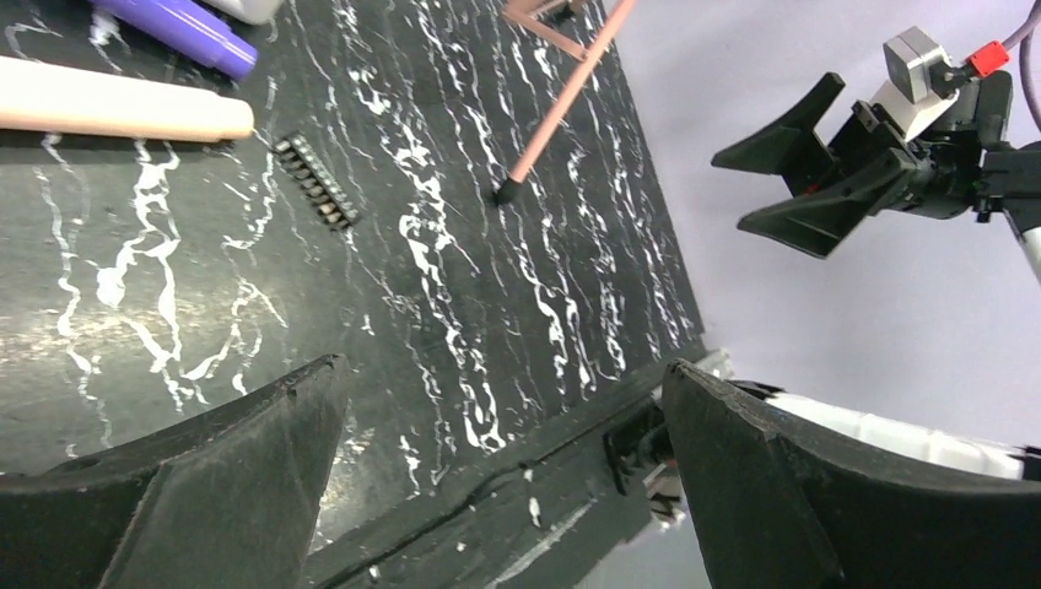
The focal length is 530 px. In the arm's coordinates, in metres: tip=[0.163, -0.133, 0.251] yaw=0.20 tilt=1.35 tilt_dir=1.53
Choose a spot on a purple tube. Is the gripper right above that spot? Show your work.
Purple tube: at (182, 30)
Going straight down, the gripper lands at: (199, 432)
Gap right in the picture ≈ -0.067 m
Gap up in the picture ≈ 0.234 m
Picture right, in the arm's axes = (cos(yaw), sin(yaw)) = (cos(0.20), sin(0.20)) = (0.980, 0.199)
Picture up, in the arm's axes = (-sin(yaw), cos(yaw)) = (-0.199, 0.980)
Move = gap right × picture right + gap up × picture up = -0.067 × (0.980, 0.199) + 0.234 × (-0.199, 0.980) = (-0.112, 0.216) m
New position = tip + move = (0.163, -0.133) + (-0.112, 0.216) = (0.051, 0.083) m
Length of the move = √((-0.112)² + 0.216²) = 0.243 m
Lined up (within 0.02 m)? 0.243 ≥ 0.02, so no
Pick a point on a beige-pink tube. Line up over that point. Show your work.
Beige-pink tube: at (59, 98)
Going straight down, the gripper lands at: (199, 432)
Gap right in the picture ≈ -0.107 m
Gap up in the picture ≈ 0.151 m
Picture right, in the arm's axes = (cos(yaw), sin(yaw)) = (cos(0.20), sin(0.20)) = (0.980, 0.199)
Picture up, in the arm's axes = (-sin(yaw), cos(yaw)) = (-0.199, 0.980)
Move = gap right × picture right + gap up × picture up = -0.107 × (0.980, 0.199) + 0.151 × (-0.199, 0.980) = (-0.135, 0.127) m
New position = tip + move = (0.163, -0.133) + (-0.135, 0.127) = (0.028, -0.006) m
Length of the move = √((-0.135)² + 0.127²) = 0.185 m
Lined up already (within 0.02 m)? 0.185 ≥ 0.02, so no
